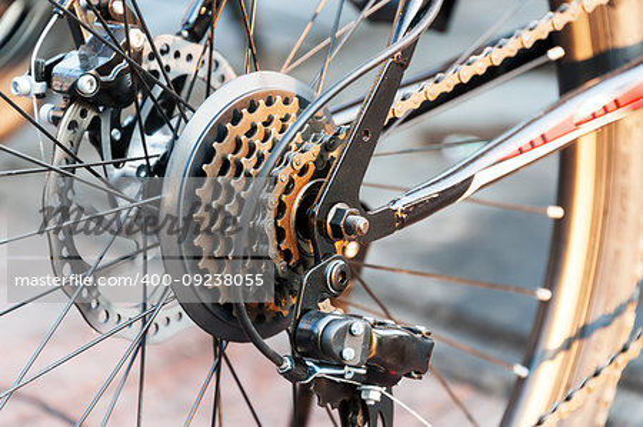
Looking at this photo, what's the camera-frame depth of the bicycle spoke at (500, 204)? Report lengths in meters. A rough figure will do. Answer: 0.76
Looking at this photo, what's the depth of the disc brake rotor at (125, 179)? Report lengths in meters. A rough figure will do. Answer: 0.66
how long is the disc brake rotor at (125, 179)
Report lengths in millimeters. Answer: 152
